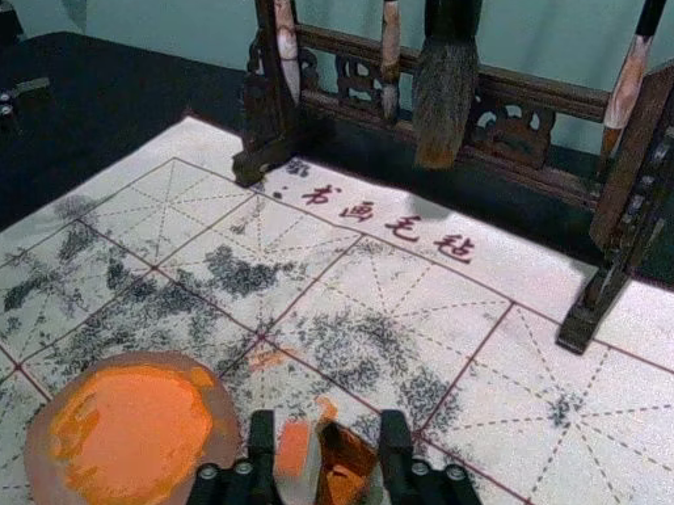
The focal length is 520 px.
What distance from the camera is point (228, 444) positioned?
22.3cm

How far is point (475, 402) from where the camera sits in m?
0.243

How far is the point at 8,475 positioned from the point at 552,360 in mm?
270

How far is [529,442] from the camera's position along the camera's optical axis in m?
0.228

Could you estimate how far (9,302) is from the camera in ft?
1.047

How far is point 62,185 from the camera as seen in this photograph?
1.376 ft

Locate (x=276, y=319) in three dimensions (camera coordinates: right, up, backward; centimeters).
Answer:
(-3.5, -3.8, -29.4)

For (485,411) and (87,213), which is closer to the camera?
(485,411)

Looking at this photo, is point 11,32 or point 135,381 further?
point 11,32

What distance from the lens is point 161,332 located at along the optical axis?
292 millimetres

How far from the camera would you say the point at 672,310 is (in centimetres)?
27.6

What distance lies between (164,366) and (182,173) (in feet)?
0.685

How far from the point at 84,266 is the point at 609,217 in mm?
315

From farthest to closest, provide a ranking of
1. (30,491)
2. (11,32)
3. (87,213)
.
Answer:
1. (87,213)
2. (11,32)
3. (30,491)

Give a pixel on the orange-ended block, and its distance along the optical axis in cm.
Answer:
(297, 470), 17.1 cm

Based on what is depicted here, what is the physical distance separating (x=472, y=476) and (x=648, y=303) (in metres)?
0.141

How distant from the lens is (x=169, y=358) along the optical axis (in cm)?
25.8

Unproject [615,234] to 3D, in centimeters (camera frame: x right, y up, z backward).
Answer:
(12.3, 0.8, -23.5)
